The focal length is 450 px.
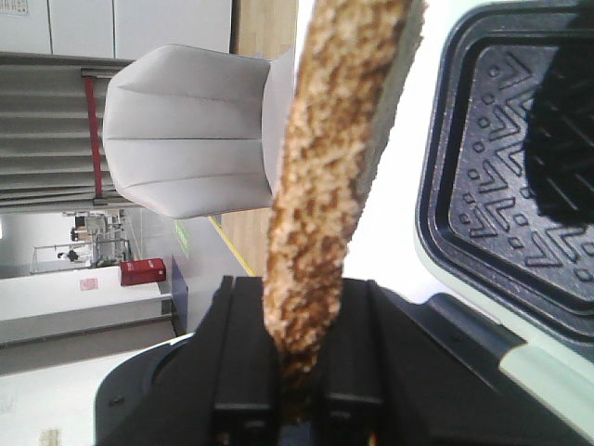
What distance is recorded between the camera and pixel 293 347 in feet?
0.30

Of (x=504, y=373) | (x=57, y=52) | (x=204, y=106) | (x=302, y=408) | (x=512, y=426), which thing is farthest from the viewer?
(x=57, y=52)

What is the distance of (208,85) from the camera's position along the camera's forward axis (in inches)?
50.81

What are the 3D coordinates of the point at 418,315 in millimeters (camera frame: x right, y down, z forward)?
(62, 58, 237)

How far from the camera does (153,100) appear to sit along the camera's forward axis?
129.3 cm

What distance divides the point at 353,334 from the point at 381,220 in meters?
0.30

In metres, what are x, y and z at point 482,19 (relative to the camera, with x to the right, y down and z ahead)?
(0.087, -0.086, 0.217)

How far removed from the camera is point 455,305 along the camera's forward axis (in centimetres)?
23.7

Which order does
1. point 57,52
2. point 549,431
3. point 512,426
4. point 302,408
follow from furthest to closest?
point 57,52, point 549,431, point 302,408, point 512,426

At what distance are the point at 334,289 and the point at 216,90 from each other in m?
1.29

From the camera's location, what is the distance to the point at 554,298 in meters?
0.19

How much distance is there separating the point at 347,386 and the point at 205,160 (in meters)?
1.31

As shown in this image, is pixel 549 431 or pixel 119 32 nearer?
pixel 549 431

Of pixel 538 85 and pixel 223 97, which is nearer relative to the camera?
pixel 538 85

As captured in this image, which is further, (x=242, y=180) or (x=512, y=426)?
(x=242, y=180)

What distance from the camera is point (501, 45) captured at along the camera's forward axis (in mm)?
211

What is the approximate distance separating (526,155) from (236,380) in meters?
0.18

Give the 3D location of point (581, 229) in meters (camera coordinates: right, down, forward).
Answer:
(0.115, 0.011, 0.186)

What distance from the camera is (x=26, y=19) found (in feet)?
7.73

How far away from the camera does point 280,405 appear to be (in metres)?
0.08

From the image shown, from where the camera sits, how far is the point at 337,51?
7.1 centimetres

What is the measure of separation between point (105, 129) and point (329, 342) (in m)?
1.39

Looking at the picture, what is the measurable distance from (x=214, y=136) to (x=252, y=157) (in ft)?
0.43
